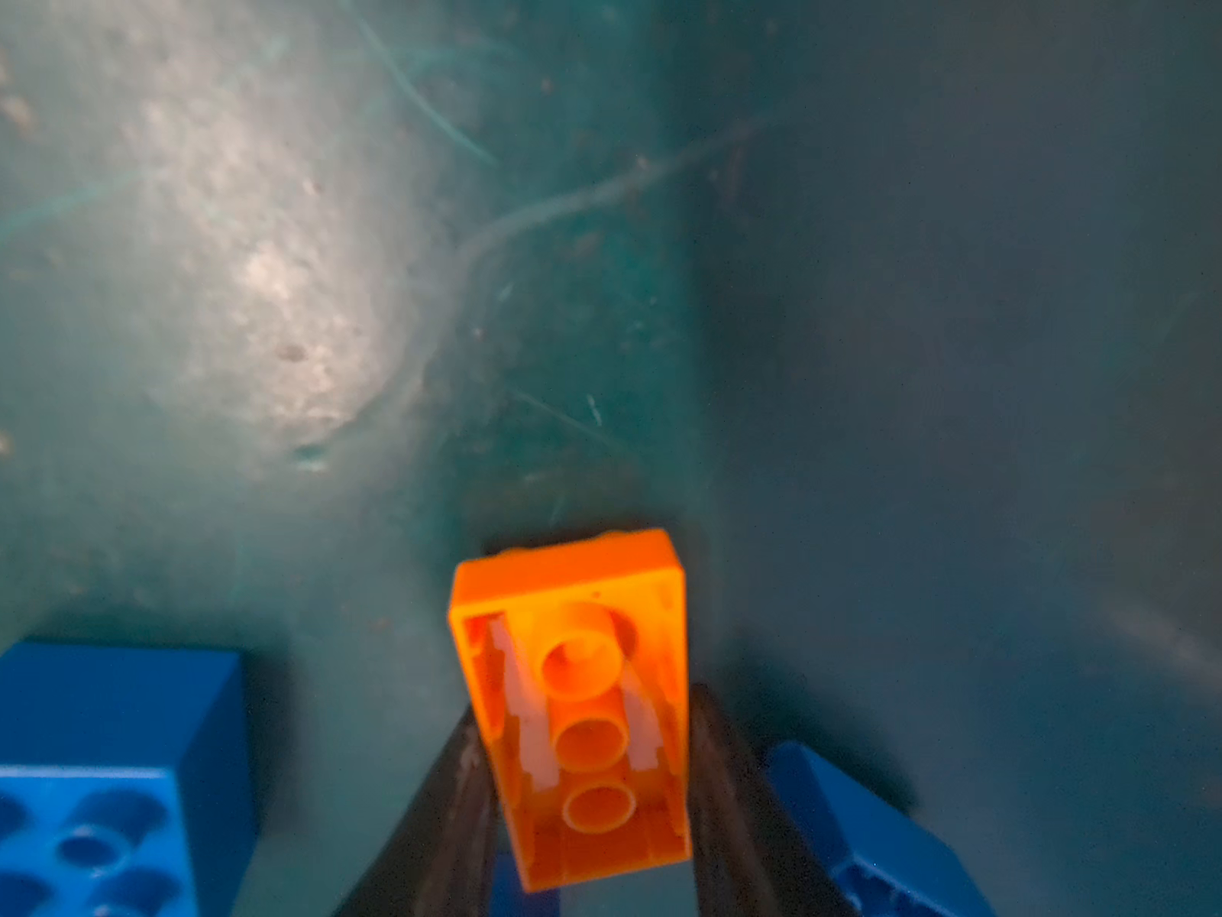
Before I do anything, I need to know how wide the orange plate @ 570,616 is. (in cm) ~3.2 centimetres.
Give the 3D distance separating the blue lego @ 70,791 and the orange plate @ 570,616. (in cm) ~6.9 centimetres.
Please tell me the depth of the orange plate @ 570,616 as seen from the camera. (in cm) ~7.4 centimetres.
